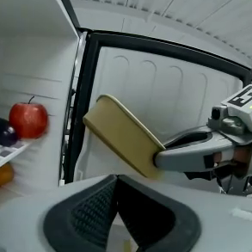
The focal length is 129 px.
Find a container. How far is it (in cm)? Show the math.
Position in the image: (121, 136)
Opposite edges: (92, 106), (153, 159)
Span in pixels = √((153 − 92)² + (159 − 106)²) = 81 px
Real span ≈ 11.1 cm
Distance = focal length × real span ÷ span in pixels = 129 × 11.1 ÷ 81 = 17.7 cm
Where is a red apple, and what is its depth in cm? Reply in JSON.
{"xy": [29, 120], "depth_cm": 21.4}
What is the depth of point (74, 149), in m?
0.290
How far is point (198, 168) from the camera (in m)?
0.140
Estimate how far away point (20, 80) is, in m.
0.264
